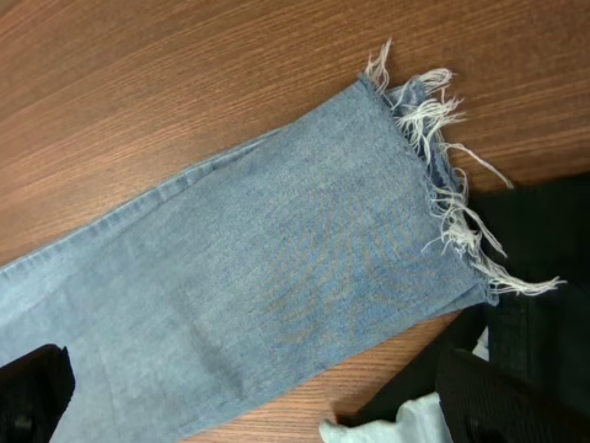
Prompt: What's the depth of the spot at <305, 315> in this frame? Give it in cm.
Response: Somewhere near 26.0 cm.

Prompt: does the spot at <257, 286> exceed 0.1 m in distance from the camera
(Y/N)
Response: Y

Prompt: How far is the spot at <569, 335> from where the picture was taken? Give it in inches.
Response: Maybe 7.6 in.

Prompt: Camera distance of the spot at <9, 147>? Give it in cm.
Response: Roughly 35.2 cm from the viewpoint.

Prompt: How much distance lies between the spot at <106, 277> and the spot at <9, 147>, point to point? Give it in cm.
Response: 16.9 cm

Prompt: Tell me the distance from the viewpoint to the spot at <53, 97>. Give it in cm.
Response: About 32.9 cm.

